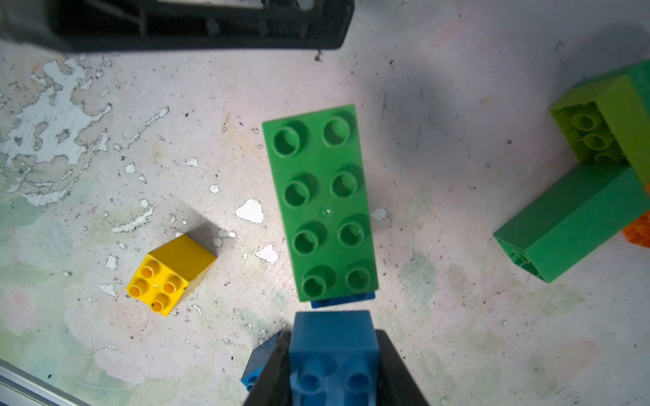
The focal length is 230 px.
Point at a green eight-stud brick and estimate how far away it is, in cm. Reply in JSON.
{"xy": [322, 202], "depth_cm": 8.0}
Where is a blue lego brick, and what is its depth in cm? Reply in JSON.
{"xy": [332, 351], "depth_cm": 7.6}
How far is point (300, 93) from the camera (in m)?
0.17
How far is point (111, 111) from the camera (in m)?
0.17
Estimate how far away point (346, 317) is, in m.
0.09
